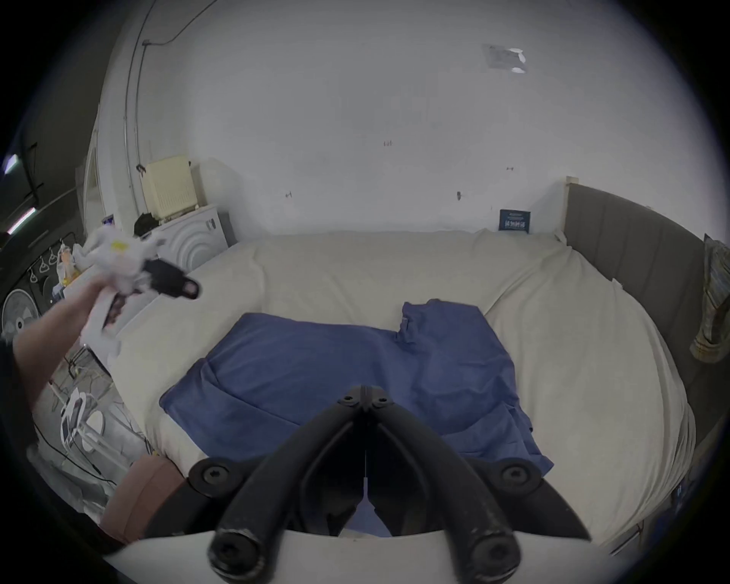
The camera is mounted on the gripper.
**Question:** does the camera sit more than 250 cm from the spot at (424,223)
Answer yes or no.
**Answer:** no

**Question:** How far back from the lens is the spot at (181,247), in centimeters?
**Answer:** 102.1

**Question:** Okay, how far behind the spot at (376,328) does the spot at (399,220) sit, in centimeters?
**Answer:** 65.8

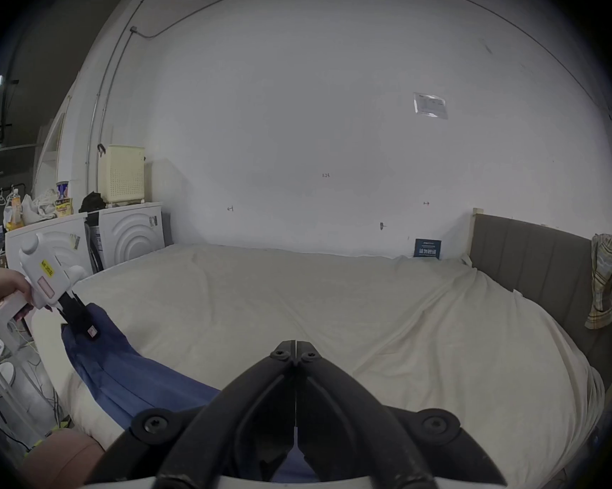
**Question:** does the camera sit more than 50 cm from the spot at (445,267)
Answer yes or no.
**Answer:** yes

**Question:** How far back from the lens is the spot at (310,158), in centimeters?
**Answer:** 114.4

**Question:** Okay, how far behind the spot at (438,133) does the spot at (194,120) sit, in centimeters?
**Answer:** 28.5

